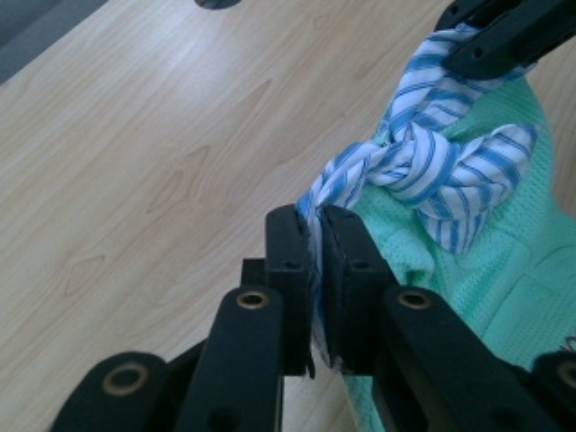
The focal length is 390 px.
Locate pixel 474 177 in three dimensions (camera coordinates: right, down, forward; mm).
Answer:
(53, -11, 114)

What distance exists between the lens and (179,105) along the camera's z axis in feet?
0.94

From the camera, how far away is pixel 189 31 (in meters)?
0.32

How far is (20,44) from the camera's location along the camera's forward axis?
1.10 metres

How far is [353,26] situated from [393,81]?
6.4 cm

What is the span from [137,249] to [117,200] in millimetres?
40

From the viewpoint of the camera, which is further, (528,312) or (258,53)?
(258,53)

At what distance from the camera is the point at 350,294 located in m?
0.07

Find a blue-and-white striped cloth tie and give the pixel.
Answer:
(427, 166)

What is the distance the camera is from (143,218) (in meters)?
0.25

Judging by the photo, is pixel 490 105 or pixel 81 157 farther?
pixel 81 157

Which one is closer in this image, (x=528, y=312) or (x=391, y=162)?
(x=391, y=162)

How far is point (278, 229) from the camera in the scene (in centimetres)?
9.3

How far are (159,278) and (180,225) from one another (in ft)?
0.12

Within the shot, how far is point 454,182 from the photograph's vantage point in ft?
0.37

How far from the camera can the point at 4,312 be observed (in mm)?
224

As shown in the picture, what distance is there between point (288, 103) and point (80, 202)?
0.16 metres

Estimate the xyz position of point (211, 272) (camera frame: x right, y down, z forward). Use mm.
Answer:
(-45, 33, 228)
